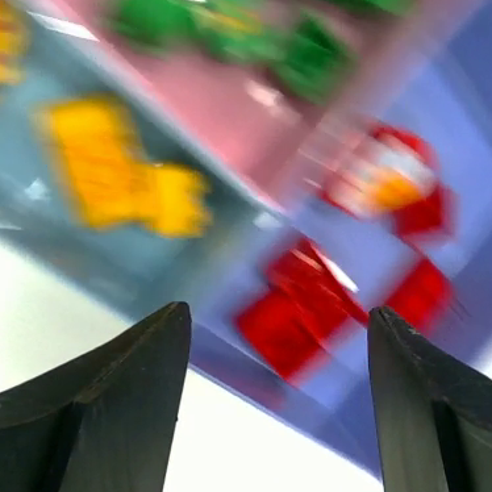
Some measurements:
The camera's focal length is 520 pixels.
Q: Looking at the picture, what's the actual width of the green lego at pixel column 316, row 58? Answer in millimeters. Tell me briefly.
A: About 33 millimeters.
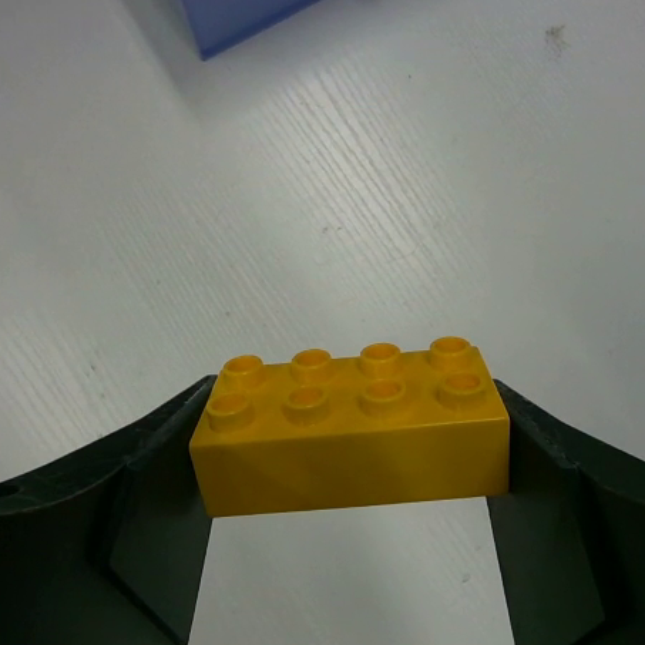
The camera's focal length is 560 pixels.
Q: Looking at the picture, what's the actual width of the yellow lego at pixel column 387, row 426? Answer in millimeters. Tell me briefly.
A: About 34 millimeters.
